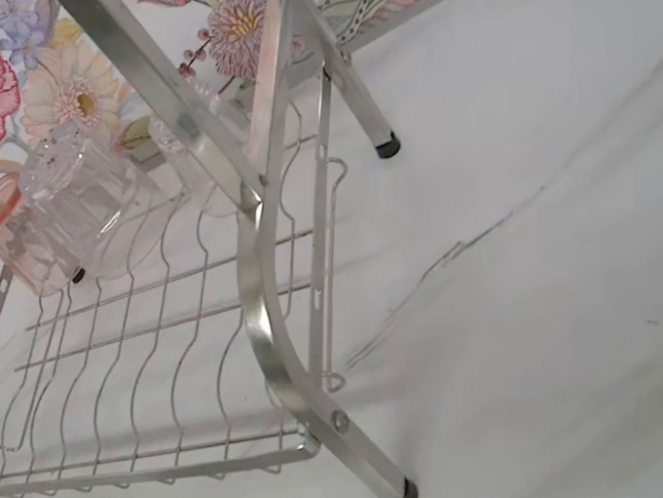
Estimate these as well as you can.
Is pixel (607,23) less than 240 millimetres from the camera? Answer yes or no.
No
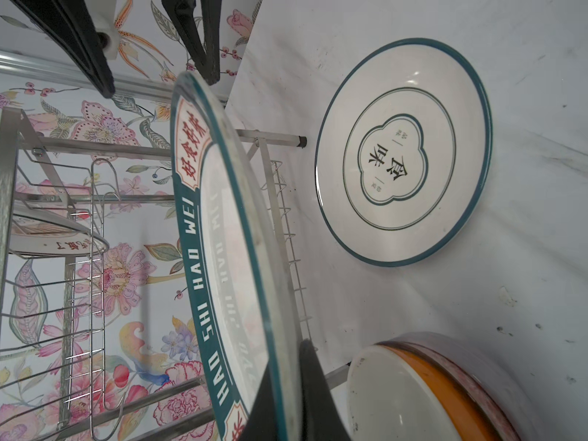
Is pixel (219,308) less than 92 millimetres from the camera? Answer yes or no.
No
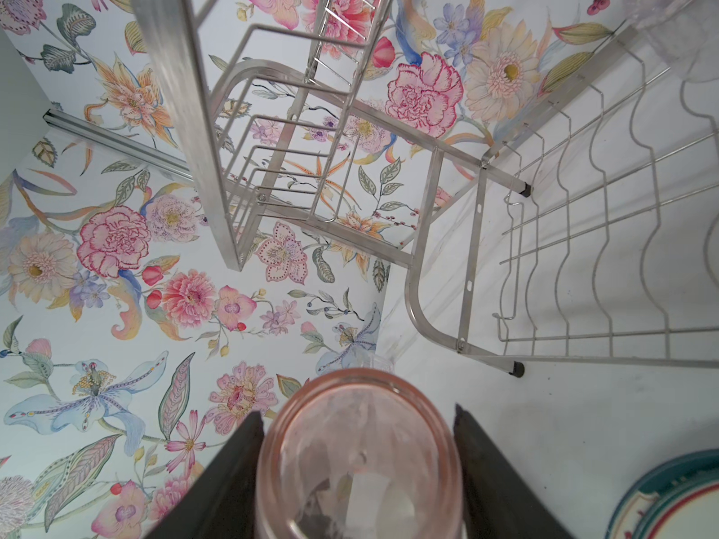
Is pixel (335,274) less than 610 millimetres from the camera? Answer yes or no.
No
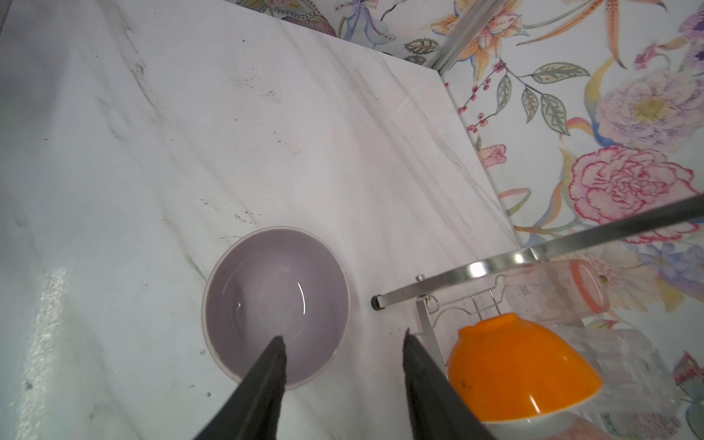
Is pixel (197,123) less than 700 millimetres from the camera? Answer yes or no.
Yes
